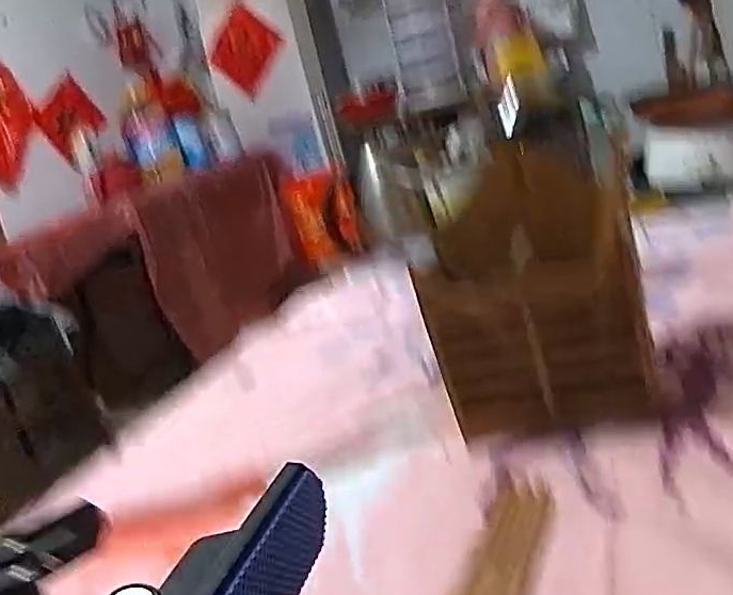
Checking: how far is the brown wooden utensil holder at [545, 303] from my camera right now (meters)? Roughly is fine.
0.41 meters
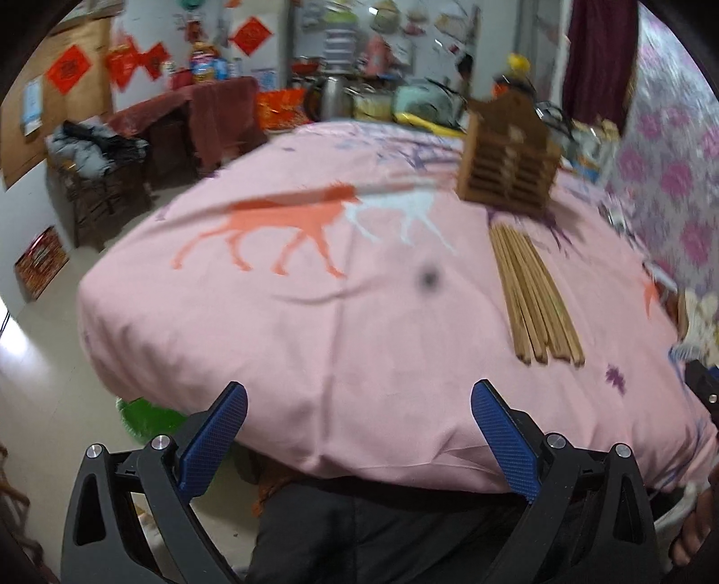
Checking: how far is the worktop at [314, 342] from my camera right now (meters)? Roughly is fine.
0.19 meters
